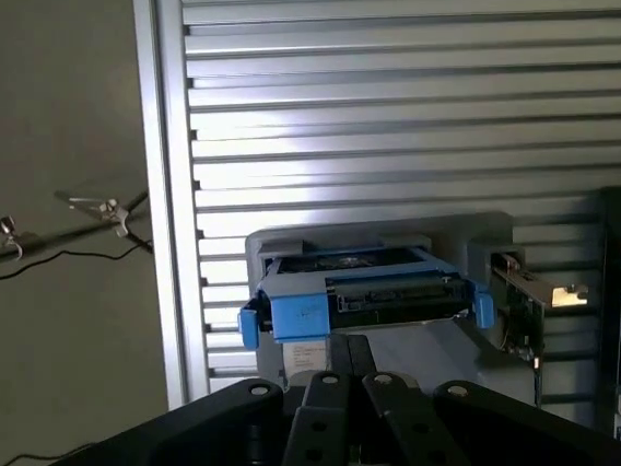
Need the farther of pixel <45, 331> and pixel <365, 216> from the camera. Pixel <45, 331> is further away.
Quick one: depth of pixel <69, 90>? 47.0 inches.
What depth would a depth sensor at the camera report for pixel <433, 139>? 13.5 inches from the camera.
Depth of pixel <426, 319> from the viewer? 7.9 inches or so.
What's the distance to pixel <294, 164> from the camera position? Roughly 13.6 inches from the viewpoint.
Quick one: depth of pixel <245, 260>? Its depth is about 14.0 inches.
Using depth, how far is pixel <294, 164> from pixel <245, 260>? The distance is about 3.5 inches.
What is the Euclidean distance between pixel <433, 139> and pixel <426, 319>? It's about 7.5 inches.
